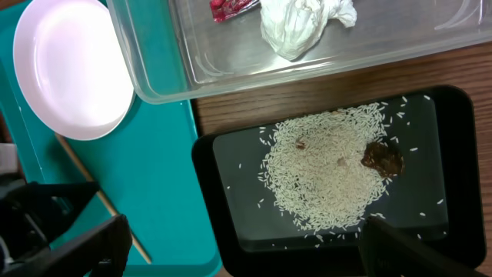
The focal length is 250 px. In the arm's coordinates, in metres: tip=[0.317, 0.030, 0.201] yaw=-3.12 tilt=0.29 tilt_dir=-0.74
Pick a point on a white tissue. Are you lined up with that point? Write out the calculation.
White tissue: at (294, 18)
Spot straight below the gripper: (282, 128)
Error right in the picture ≈ 0.010 m
Error up in the picture ≈ 0.107 m
Picture right, in the arm's axes = (cos(yaw), sin(yaw)) = (cos(-3.12), sin(-3.12)) = (-1.000, -0.022)
Picture up, in the arm's axes = (-sin(yaw), cos(yaw)) = (0.022, -1.000)
Move = error right × picture right + error up × picture up = 0.010 × (-1.000, -0.022) + 0.107 × (0.022, -1.000) = (-0.008, -0.107) m
Goal = tip + move = (0.317, 0.030) + (-0.008, -0.107) = (0.309, -0.077) m
Distance to move = √((-0.008)² + (-0.107)²) = 0.107 m
Lined up (within 0.02 m)? 0.107 ≥ 0.02, so no
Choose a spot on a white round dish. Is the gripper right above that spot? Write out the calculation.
White round dish: at (74, 81)
Spot straight below the gripper: (282, 128)
Error right in the picture ≈ -0.287 m
Error up in the picture ≈ 0.051 m
Picture right, in the arm's axes = (cos(yaw), sin(yaw)) = (cos(-3.12), sin(-3.12)) = (-1.000, -0.022)
Picture up, in the arm's axes = (-sin(yaw), cos(yaw)) = (0.022, -1.000)
Move = error right × picture right + error up × picture up = -0.287 × (-1.000, -0.022) + 0.051 × (0.022, -1.000) = (0.288, -0.045) m
Goal = tip + move = (0.317, 0.030) + (0.288, -0.045) = (0.605, -0.015) m
Distance to move = √(0.288² + (-0.045)²) = 0.291 m
Lined up (within 0.02 m)? 0.291 ≥ 0.02, so no
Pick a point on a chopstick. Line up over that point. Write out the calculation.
Chopstick: at (71, 153)
Spot straight below the gripper: (282, 128)
Error right in the picture ≈ -0.312 m
Error up in the picture ≈ -0.054 m
Picture right, in the arm's axes = (cos(yaw), sin(yaw)) = (cos(-3.12), sin(-3.12)) = (-1.000, -0.022)
Picture up, in the arm's axes = (-sin(yaw), cos(yaw)) = (0.022, -1.000)
Move = error right × picture right + error up × picture up = -0.312 × (-1.000, -0.022) + (-0.054) × (0.022, -1.000) = (0.311, 0.061) m
Goal = tip + move = (0.317, 0.030) + (0.311, 0.061) = (0.628, 0.091) m
Distance to move = √(0.311² + 0.061²) = 0.317 m
Already lined up (within 0.02 m)? 0.317 ≥ 0.02, so no
